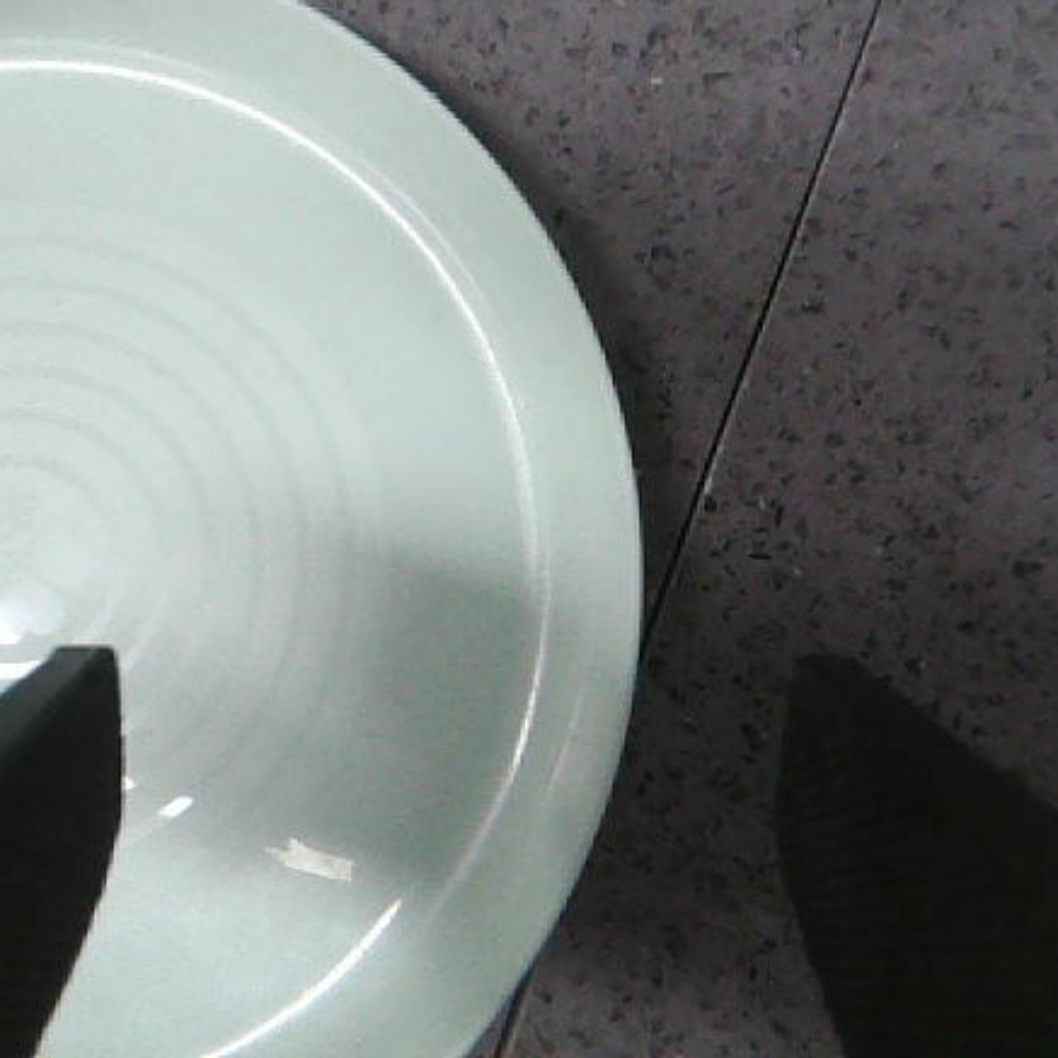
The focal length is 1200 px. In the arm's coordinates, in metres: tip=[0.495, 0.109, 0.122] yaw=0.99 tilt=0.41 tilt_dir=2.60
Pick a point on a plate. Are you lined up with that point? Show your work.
Plate: at (127, 320)
Spot straight below the gripper: (455, 666)
Error right in the image: about -0.049 m
Error up in the image: about 0.049 m
Image right, in the arm's axes = (cos(yaw), sin(yaw)) = (cos(0.99), sin(0.99)) = (0.549, 0.836)
Image up, in the arm's axes = (-sin(yaw), cos(yaw)) = (-0.836, 0.549)
Move = error right * image right + error up * image up = -0.049 * (0.549, 0.836) + 0.049 * (-0.836, 0.549) = (-0.068, -0.014) m
Goal = tip + move = (0.495, 0.109) + (-0.068, -0.014) = (0.427, 0.095) m
Length of the move = sqrt((-0.068)^2 + (-0.014)^2) = 0.069 m
Lined up (within 0.02 m)? 0.069 >= 0.02, so no
